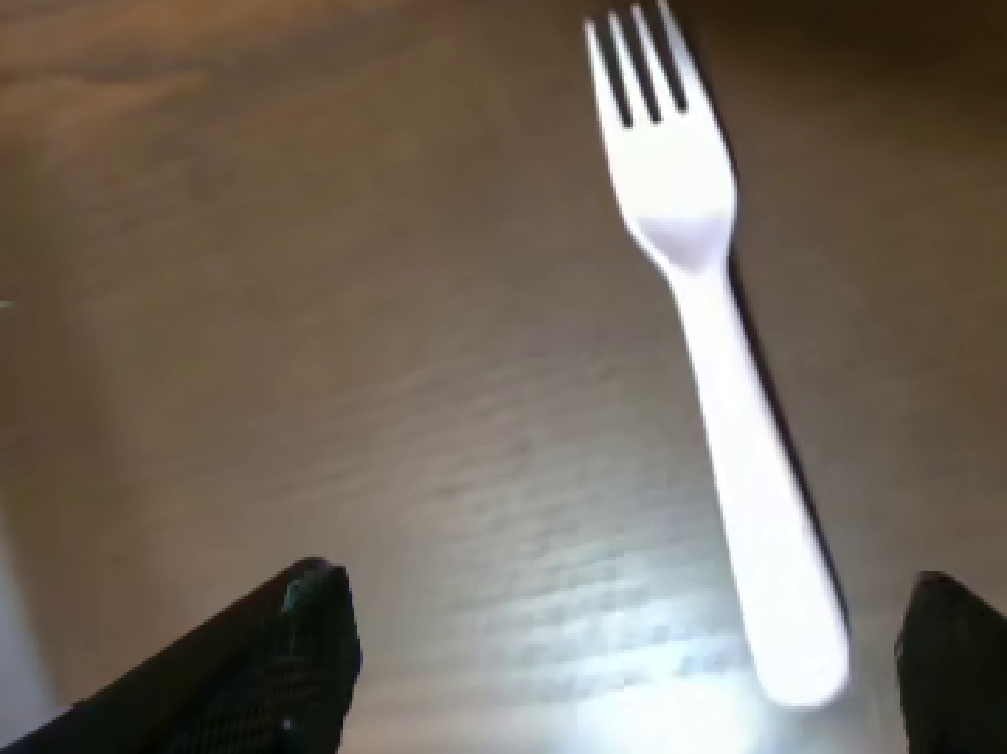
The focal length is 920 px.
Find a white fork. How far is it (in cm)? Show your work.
Pixel: (707, 341)
Edge pixels: (630, 8), (805, 706)
Size in the image = sqrt((805 - 630)**2 + (706 - 8)**2) = 720 px
True size ~ 16.8 cm
Depth = focal length * true size / size in the image = 920 * 16.8 / 720 = 21.5 cm
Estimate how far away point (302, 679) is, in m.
0.086
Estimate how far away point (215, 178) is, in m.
0.215
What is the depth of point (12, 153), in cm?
22.0
